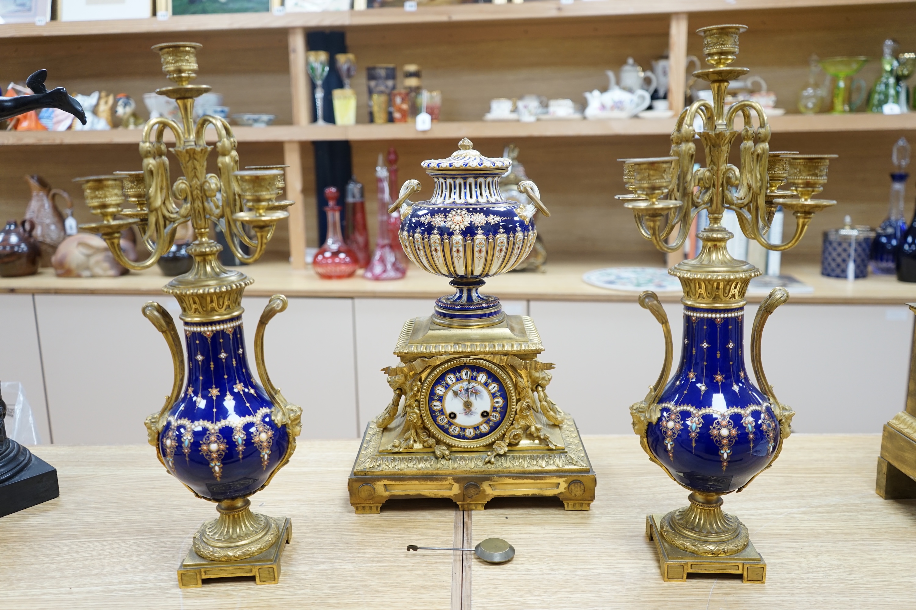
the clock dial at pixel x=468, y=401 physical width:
0.3 ft
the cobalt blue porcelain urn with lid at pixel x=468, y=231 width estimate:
0.5 ft
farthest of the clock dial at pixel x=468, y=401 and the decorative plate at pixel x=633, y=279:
the decorative plate
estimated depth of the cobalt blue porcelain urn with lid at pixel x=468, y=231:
3.7 ft
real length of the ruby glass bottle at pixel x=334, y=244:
0.6 ft
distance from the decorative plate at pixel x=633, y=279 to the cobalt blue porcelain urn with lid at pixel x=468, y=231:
2.7 ft
